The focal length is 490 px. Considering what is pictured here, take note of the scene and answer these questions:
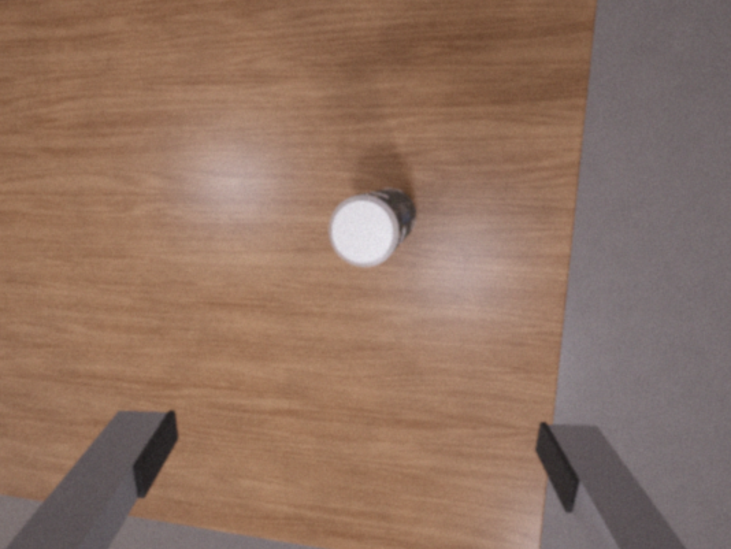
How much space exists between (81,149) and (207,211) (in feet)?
0.530

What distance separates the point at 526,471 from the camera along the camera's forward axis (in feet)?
1.684

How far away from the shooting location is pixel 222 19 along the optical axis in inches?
18.92

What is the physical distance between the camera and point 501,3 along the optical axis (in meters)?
0.429

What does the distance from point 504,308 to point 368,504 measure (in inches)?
11.10

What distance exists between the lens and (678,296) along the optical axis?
1267mm

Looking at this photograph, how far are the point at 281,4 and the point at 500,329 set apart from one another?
376mm

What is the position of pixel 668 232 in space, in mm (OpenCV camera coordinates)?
(763, -106, 1241)

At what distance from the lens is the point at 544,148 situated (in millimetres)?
446

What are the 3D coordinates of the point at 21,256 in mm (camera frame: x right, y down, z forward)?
(-419, -21, 588)

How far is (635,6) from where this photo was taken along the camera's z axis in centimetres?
116.0

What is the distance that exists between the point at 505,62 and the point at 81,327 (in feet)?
1.831

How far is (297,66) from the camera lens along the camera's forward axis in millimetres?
475

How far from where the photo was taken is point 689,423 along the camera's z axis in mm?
1327
